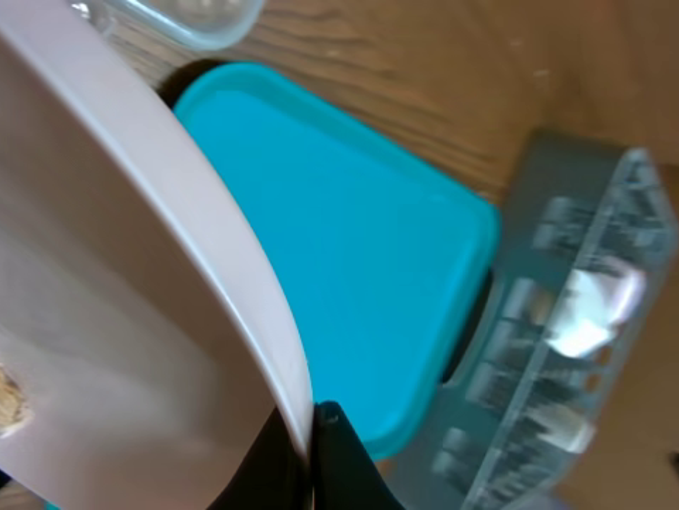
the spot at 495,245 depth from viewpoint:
543 millimeters
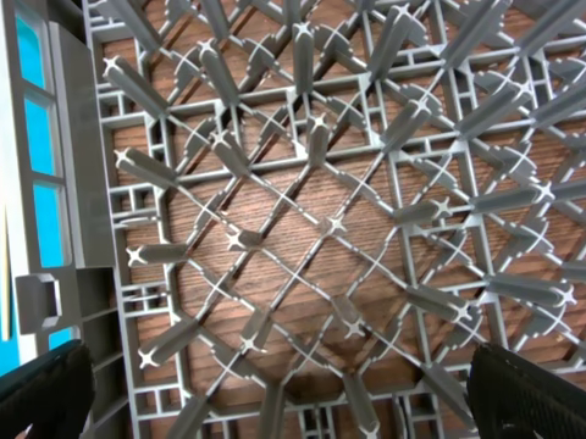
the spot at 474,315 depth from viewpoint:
263 millimeters
